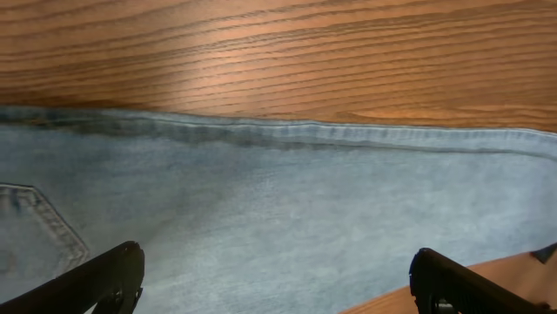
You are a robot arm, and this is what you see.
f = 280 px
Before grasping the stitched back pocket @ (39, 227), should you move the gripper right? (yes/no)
no

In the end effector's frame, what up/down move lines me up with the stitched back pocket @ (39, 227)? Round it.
You'd move 0.07 metres down.

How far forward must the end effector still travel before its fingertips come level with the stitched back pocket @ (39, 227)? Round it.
Still 0.09 metres.

